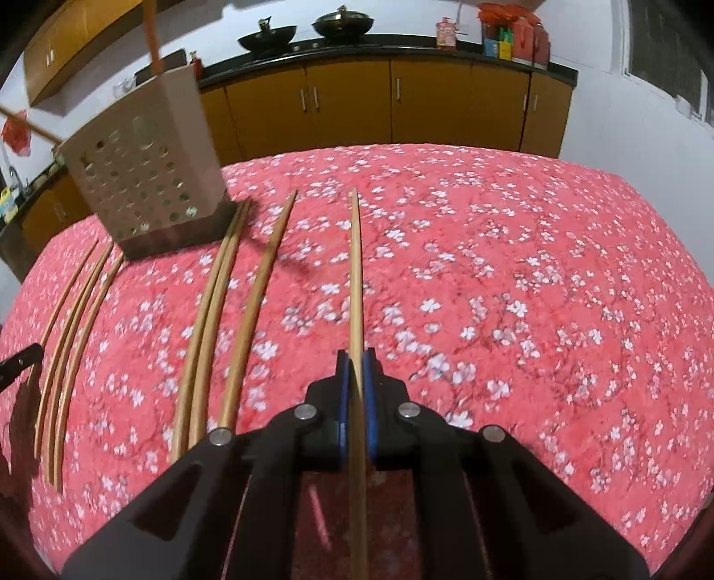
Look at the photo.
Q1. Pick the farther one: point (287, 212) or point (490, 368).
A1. point (287, 212)

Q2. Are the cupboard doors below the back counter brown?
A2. Yes, the cupboard doors below the back counter are brown.

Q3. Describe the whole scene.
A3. A dark gripper reaches over a table covered with a pinkish-red cloth patterned with white flowers, with a chopstick between its jaws. More chopsticks lie on the left side of the table near a holder with holes in it. Behind the table is a kitchen with brown cupboards, a dark countertop and white walls.

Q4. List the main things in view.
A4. In view are a dark gripper, several wooden chopsticks, a holder with holes, a floral tablecloth, brown cupboards, a dark countertop, two dark pans, and some containers on the counter.

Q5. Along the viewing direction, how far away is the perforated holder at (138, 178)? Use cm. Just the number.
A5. 14.5

